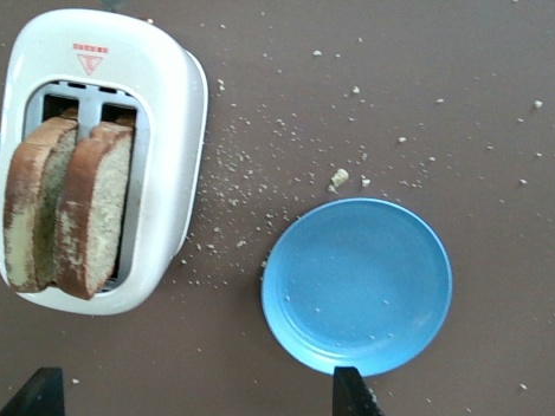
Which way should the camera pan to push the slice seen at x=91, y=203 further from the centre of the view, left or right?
Right.
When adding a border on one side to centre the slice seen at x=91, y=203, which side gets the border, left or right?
Left.
